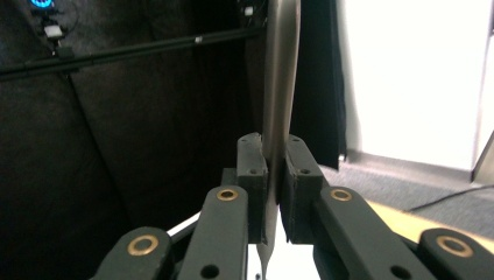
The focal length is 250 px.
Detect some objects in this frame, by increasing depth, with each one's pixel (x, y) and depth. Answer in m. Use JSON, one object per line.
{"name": "black metal pole", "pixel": [37, 68], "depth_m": 0.886}
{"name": "black curtain", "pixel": [318, 112], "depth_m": 1.464}

